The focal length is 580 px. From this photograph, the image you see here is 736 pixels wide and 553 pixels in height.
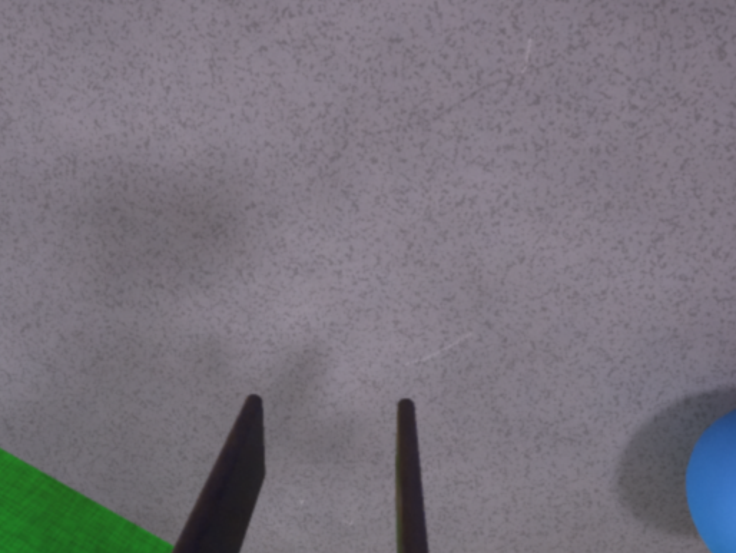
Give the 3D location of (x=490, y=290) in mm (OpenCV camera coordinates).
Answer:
(40, 4, 186)

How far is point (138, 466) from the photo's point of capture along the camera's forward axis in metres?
0.242

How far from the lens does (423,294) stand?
7.49 inches

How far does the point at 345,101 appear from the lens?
0.560 feet

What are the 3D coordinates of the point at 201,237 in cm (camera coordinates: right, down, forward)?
(-5.7, -1.3, 19.6)

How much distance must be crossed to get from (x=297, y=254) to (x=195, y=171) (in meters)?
0.042

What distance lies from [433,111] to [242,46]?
59mm

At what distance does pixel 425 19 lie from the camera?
0.520 ft

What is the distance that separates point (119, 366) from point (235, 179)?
0.092m

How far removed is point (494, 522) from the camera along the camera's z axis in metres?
0.222

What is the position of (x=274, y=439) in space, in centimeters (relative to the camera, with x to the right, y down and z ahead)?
(-3.6, 6.3, 22.4)

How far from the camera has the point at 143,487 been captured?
0.246 meters

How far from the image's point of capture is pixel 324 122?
174 millimetres

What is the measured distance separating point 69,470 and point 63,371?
0.167 ft

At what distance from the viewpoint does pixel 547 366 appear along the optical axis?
193 millimetres

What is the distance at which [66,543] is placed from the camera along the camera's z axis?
554mm

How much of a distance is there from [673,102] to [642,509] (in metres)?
0.142
